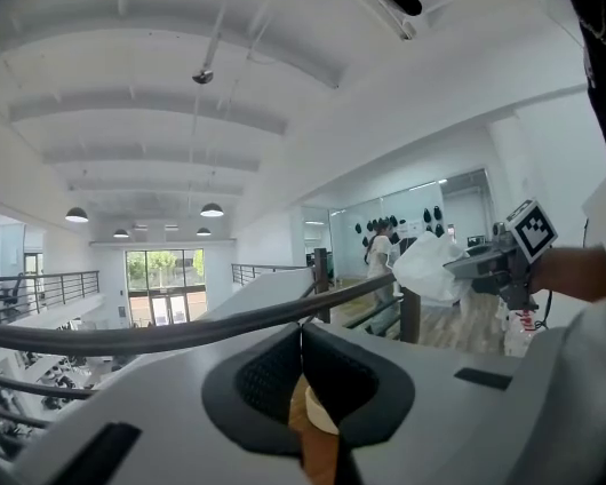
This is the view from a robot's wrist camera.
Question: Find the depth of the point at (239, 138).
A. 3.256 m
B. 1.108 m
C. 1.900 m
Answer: A.

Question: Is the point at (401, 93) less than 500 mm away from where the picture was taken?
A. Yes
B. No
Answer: B.

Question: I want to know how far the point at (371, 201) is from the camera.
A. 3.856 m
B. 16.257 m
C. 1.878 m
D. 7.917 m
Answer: A.

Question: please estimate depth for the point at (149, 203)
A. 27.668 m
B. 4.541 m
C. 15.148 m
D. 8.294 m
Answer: B.

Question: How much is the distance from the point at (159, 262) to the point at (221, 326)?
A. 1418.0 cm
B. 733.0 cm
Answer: B.

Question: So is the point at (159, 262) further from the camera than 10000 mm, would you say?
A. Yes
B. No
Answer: B.

